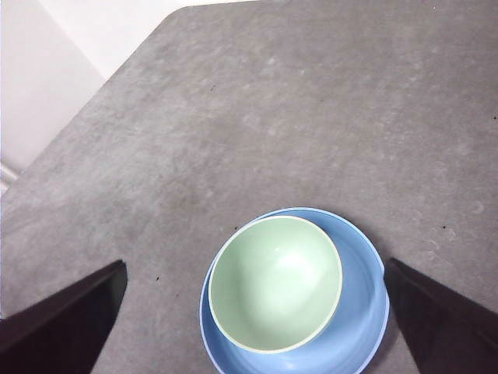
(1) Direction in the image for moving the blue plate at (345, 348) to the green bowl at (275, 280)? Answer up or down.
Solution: Up
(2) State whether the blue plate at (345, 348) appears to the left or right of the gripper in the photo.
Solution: Right
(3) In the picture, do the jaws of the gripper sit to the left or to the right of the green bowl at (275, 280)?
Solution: Left
